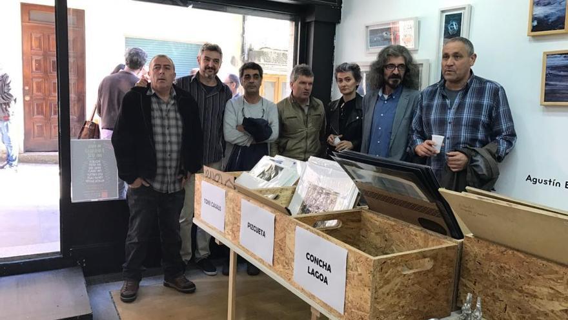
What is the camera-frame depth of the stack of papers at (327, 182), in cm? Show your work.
Opposite edges: (290, 200), (357, 200)
Actual size parallel to the image plane ≈ 26.4 cm
Size in the image = 357 − 290 = 67 px
Focal length ≈ 460 px
Distance from the camera = focal length × actual size ÷ size in the image = 460 × 26.4 ÷ 67 = 181.3 cm
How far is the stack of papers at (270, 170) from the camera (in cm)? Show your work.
Opposite edges: (236, 178), (301, 173)
Actual size parallel to the image plane ≈ 28.8 cm
Size in the image = √((301 − 236)² + (178 − 173)²) = 65 px
Distance from the camera = focal length × actual size ÷ size in the image = 460 × 28.8 ÷ 65 = 203.8 cm
